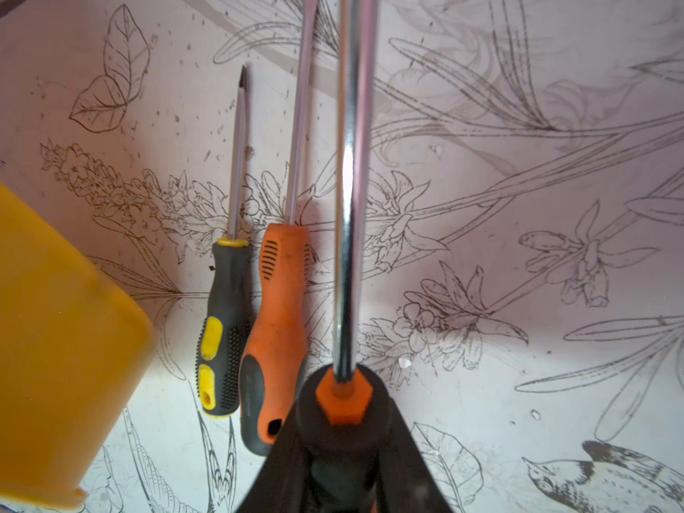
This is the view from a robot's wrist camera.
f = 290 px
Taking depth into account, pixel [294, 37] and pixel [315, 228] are 8 centimetres apart.
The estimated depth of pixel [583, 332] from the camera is 12 centimetres.
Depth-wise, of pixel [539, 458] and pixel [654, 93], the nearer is pixel [654, 93].
